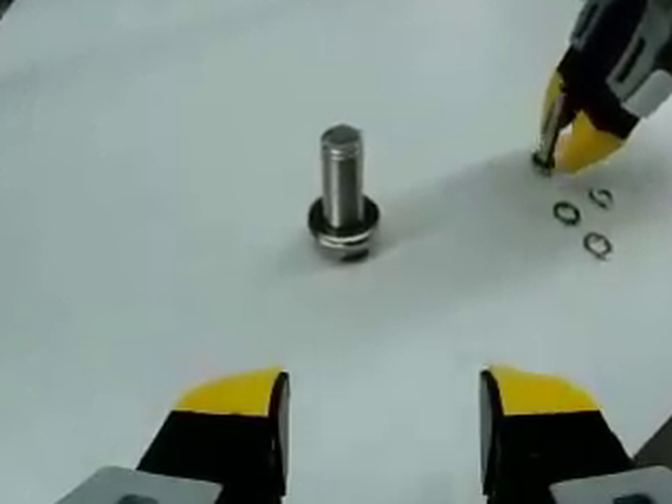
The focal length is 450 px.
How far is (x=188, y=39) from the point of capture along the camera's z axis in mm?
426

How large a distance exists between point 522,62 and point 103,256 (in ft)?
1.29

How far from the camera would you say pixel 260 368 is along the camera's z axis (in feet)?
0.65

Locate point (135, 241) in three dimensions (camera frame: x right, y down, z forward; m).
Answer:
(-0.118, -0.003, 0.247)

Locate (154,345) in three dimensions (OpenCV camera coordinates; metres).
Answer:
(-0.088, 0.048, 0.204)

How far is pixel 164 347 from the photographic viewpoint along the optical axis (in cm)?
20.3

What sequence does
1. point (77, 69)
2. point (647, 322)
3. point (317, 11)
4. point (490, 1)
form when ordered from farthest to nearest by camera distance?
1. point (490, 1)
2. point (317, 11)
3. point (77, 69)
4. point (647, 322)

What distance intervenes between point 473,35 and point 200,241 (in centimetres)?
35.7

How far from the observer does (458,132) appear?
305 mm

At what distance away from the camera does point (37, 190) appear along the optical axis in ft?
0.91

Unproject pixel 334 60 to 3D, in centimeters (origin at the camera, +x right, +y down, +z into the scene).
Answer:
(-0.3, -17.2, 38.1)

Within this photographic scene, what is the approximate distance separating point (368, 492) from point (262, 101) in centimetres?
28.5

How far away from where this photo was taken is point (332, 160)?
0.635ft

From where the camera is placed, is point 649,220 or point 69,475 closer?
point 69,475

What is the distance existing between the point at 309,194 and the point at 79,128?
218 millimetres

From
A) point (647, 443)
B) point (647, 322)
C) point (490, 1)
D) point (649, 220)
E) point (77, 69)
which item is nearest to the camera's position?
point (647, 443)

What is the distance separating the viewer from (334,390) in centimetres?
19.0

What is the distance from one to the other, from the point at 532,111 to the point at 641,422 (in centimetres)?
25.2

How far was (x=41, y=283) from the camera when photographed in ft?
0.74

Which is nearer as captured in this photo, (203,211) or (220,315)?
(220,315)

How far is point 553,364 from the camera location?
0.621ft

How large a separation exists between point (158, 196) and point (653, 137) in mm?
383

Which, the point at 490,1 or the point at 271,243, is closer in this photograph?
the point at 271,243
